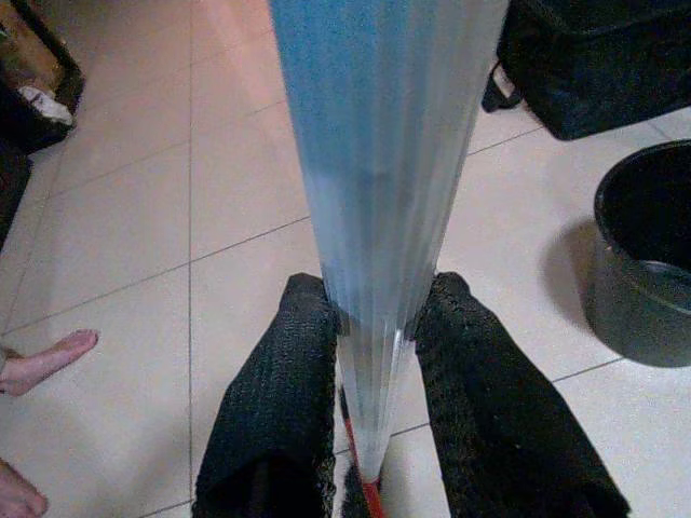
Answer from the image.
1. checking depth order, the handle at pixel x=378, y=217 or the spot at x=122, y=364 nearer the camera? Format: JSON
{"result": "handle at pixel x=378, y=217"}
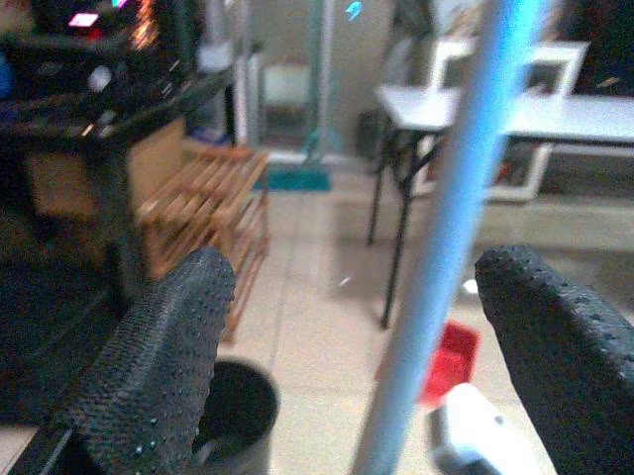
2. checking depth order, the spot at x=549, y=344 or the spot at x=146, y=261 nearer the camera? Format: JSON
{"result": "spot at x=549, y=344"}
